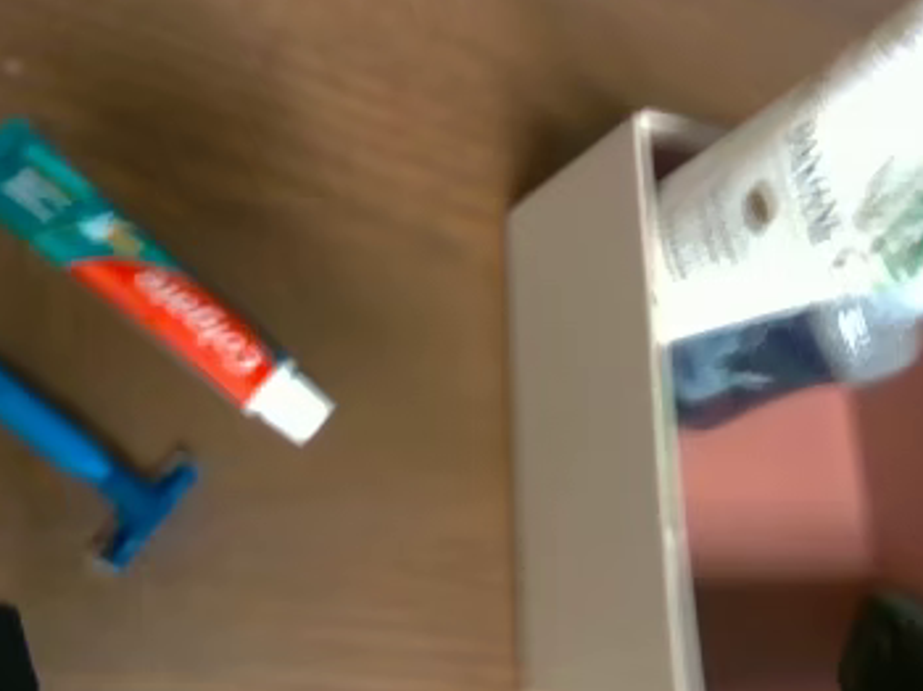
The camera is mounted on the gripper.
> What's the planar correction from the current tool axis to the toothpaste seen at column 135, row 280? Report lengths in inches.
left 3.6 inches, then down 1.4 inches
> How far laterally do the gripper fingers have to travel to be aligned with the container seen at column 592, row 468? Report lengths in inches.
right 2.3 inches
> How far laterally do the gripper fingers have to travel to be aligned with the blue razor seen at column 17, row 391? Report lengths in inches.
left 4.8 inches
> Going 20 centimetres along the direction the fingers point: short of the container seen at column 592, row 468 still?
no
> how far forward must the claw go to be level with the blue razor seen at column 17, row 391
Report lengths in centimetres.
15.7 centimetres
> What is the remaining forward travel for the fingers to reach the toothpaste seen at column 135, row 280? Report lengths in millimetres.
191 millimetres
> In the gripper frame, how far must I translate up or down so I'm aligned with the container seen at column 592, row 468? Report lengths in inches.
down 3.6 inches
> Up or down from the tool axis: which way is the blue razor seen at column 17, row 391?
down
